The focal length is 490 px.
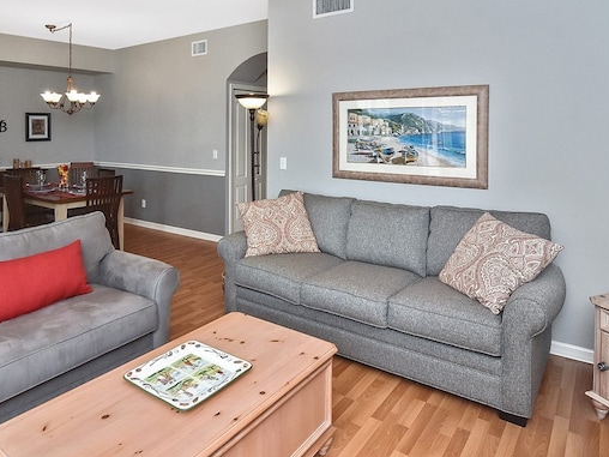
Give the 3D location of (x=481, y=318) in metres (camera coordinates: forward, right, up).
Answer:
(2.55, 0.91, -0.46)

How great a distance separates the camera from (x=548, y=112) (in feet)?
10.4

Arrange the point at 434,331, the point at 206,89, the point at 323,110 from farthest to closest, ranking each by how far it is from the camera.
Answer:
the point at 206,89
the point at 323,110
the point at 434,331

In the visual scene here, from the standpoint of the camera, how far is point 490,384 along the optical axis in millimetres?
2558

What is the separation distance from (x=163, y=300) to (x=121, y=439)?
1345mm

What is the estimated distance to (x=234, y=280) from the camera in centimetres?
358

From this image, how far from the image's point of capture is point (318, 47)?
4.19 m

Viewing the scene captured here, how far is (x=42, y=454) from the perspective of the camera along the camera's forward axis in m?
1.41

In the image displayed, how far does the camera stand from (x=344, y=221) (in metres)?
3.73

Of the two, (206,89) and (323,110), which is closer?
(323,110)

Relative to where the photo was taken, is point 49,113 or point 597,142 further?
point 49,113

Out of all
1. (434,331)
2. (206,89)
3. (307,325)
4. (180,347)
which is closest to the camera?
(180,347)

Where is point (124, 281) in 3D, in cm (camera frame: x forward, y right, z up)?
(290, -110, -32)

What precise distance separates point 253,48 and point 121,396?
4.88 metres

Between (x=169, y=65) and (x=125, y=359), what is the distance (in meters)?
5.08

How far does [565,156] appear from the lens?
3.15 metres

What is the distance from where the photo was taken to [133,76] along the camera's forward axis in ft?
23.6

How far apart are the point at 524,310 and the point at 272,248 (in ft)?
5.90

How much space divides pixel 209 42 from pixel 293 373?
5269 mm

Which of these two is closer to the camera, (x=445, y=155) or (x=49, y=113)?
(x=445, y=155)

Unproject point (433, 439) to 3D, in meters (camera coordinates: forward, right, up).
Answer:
(2.37, 0.62, -1.02)

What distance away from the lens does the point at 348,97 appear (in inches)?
159

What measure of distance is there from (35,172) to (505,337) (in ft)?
20.7
